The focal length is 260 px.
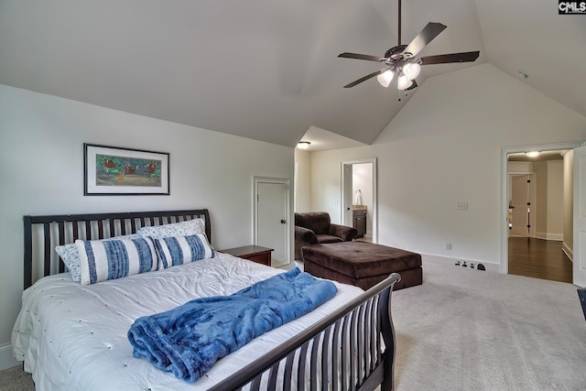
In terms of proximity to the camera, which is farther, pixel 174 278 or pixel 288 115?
pixel 288 115

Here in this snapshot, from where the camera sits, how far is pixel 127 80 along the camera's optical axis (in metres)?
2.55

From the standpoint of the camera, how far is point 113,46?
223 centimetres

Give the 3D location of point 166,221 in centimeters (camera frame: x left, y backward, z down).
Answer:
(151, -312, 31)

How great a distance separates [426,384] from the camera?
1.88 meters

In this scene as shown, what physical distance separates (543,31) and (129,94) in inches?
169

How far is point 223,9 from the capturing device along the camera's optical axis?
2.28m

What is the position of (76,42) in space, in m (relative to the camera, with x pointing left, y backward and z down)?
(1.75, -2.11, -1.24)

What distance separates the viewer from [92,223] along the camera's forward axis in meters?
2.57

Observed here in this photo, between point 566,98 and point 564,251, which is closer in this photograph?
point 566,98

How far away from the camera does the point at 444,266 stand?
4820 mm

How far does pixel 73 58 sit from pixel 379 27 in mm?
3277

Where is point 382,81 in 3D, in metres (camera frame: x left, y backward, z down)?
(-0.86, -2.50, -1.10)

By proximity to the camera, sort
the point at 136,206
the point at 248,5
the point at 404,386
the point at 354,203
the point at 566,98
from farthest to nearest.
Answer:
the point at 354,203 → the point at 566,98 → the point at 136,206 → the point at 248,5 → the point at 404,386

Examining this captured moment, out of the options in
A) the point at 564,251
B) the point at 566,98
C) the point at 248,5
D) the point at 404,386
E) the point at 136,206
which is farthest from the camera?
the point at 564,251

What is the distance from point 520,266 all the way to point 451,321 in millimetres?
3244

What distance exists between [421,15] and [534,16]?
3.60 ft

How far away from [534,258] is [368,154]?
3.95 meters

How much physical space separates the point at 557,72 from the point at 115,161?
527cm

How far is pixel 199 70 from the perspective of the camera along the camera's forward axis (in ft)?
9.02

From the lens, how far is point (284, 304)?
4.84 ft

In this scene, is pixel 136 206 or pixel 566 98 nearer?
pixel 136 206

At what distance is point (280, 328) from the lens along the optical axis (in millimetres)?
1357
